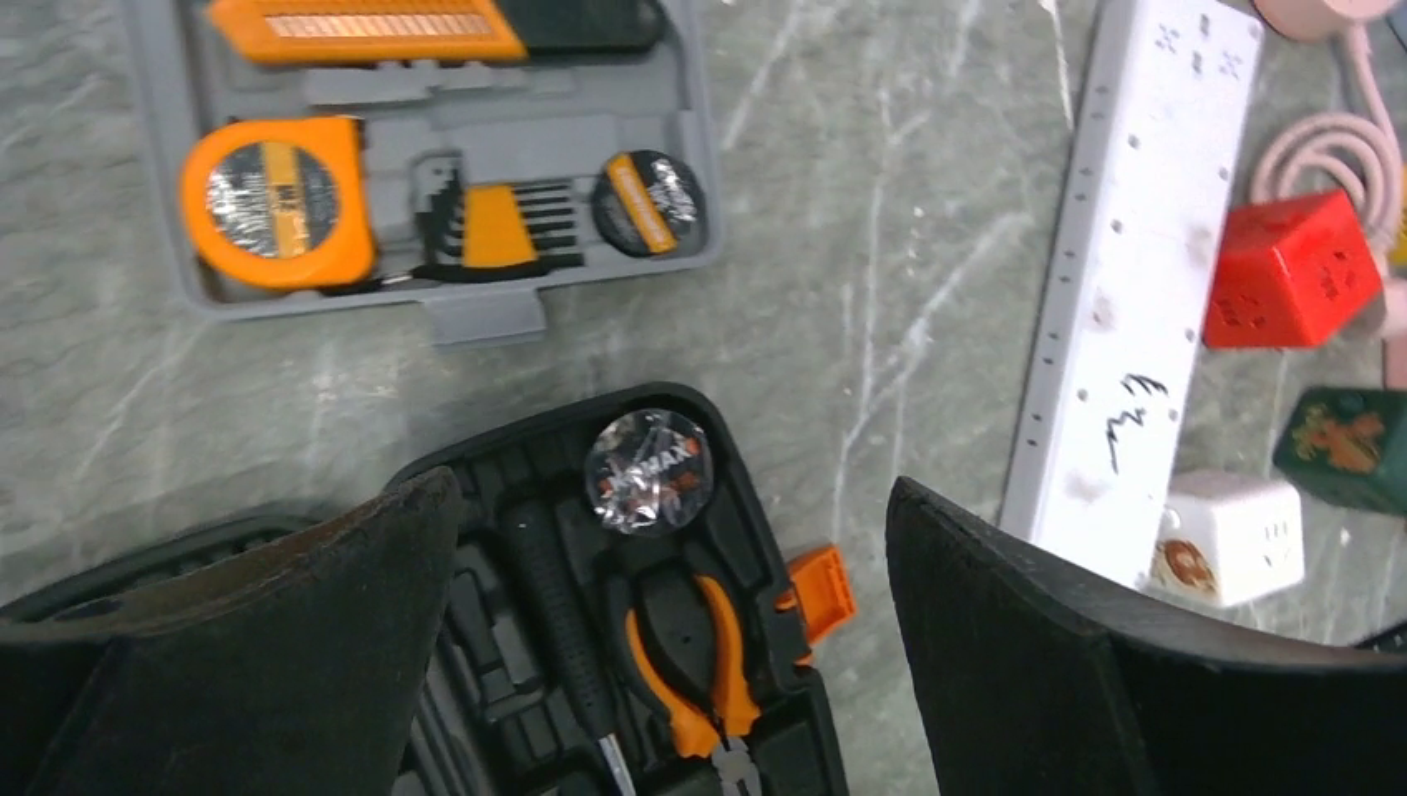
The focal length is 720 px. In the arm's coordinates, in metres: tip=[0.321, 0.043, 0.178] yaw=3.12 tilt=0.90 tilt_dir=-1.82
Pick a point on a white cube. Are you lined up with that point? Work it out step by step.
White cube: pixel (1228, 554)
Where the gripper would land if lowered straight down: (588, 439)
Error right in the image ≈ 0.310 m
Error up in the image ≈ -0.057 m
Image right, in the arm's axes = (cos(yaw), sin(yaw)) = (cos(3.12), sin(3.12)) = (-1.000, 0.022)
Image up, in the arm's axes = (-sin(yaw), cos(yaw)) = (-0.022, -1.000)
Move = error right × image right + error up × image up = 0.310 × (-1.000, 0.022) + (-0.057) × (-0.022, -1.000) = (-0.309, 0.064) m
Target = tip + move = (0.321, 0.043) + (-0.309, 0.064) = (0.012, 0.107) m
Distance to move = √((-0.309)² + 0.064²) = 0.316 m
Lined up (within 0.02 m)? 0.316 ≥ 0.02, so no
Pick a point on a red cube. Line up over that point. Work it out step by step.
Red cube: pixel (1296, 281)
Where the gripper would land if lowered straight down: (588, 439)
Error right in the image ≈ 0.340 m
Error up in the image ≈ 0.077 m
Image right, in the arm's axes = (cos(yaw), sin(yaw)) = (cos(3.12), sin(3.12)) = (-1.000, 0.022)
Image up, in the arm's axes = (-sin(yaw), cos(yaw)) = (-0.022, -1.000)
Move = error right × image right + error up × image up = 0.340 × (-1.000, 0.022) + 0.077 × (-0.022, -1.000) = (-0.342, -0.070) m
Target = tip + move = (0.321, 0.043) + (-0.342, -0.070) = (-0.021, -0.027) m
Distance to move = √((-0.342)² + (-0.070)²) = 0.349 m
Already lined up (within 0.02 m)? 0.349 ≥ 0.02, so no
